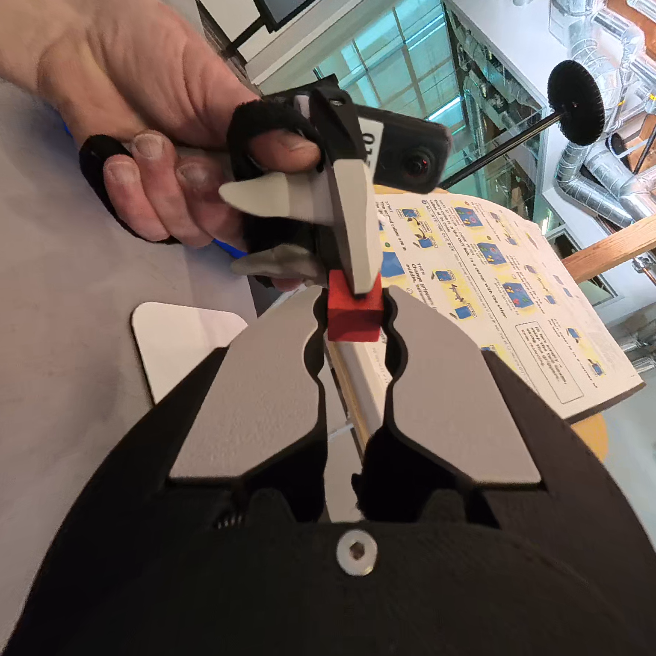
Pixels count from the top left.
### As seen in the photo, which lies farther from the camera: point (61,485) or point (74,242)?
point (74,242)

### Would you say point (518,479) lies more than 4 cm from where the camera is? Reply YES or NO.
YES.

### How far away from the viewer does point (547,222) sit? Use cm. Just the number.
402.1

### Tell me the distance from the viewpoint to point (217,481). Use cm. Just the number.
6.6

### I'm trying to figure out if point (265,303) or point (223,6) is closer to the camera. Which?
point (265,303)

### what is distance between point (547,222) and point (74,242)
Use cm. Just the number.
493.0

